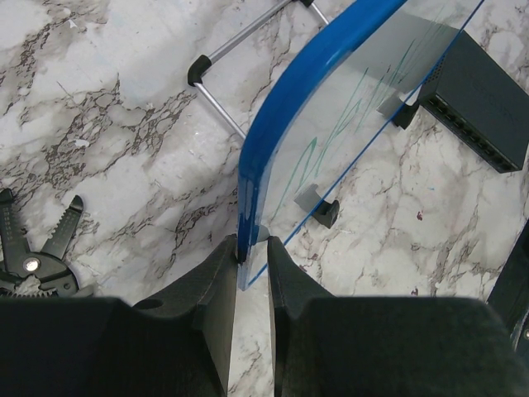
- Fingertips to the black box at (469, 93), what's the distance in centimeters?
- 33.8 cm
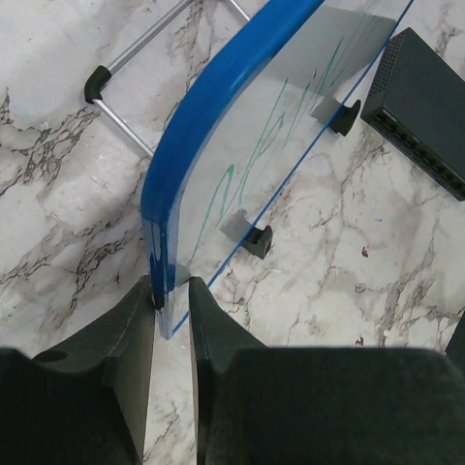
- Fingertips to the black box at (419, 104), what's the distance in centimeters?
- 33.3 cm
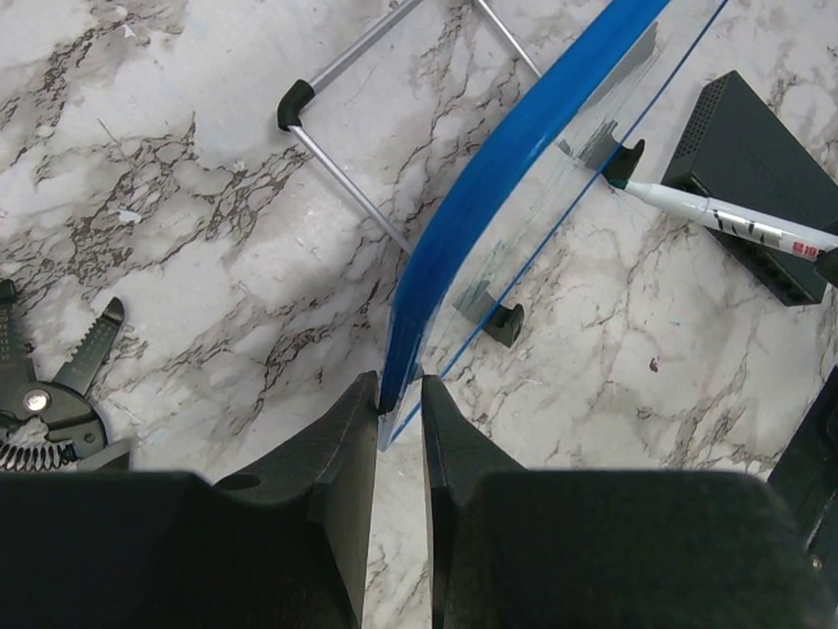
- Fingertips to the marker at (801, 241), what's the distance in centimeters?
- 15.1 cm
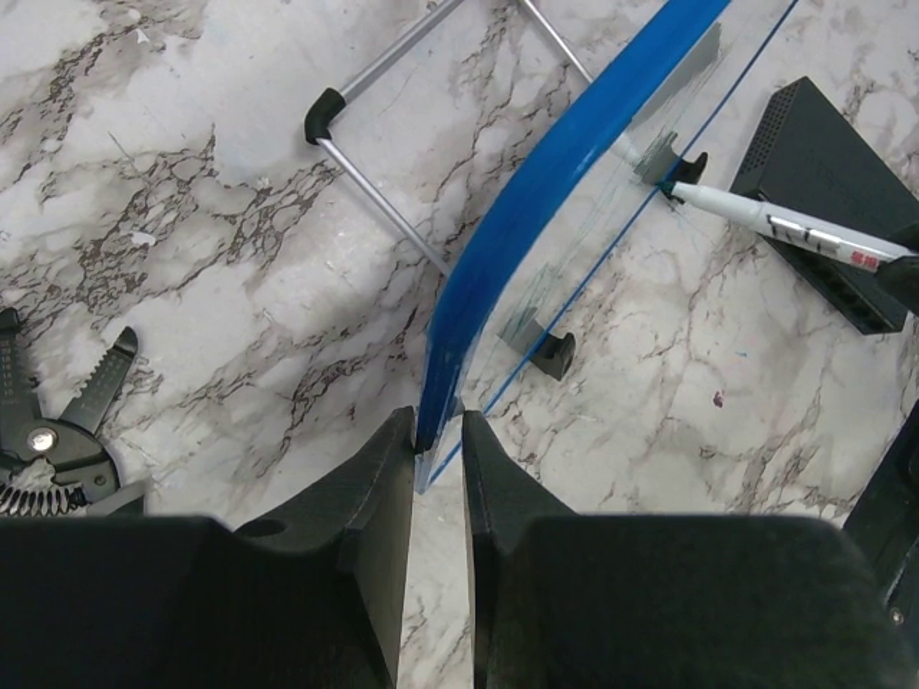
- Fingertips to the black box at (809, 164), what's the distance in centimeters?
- 33.7 cm
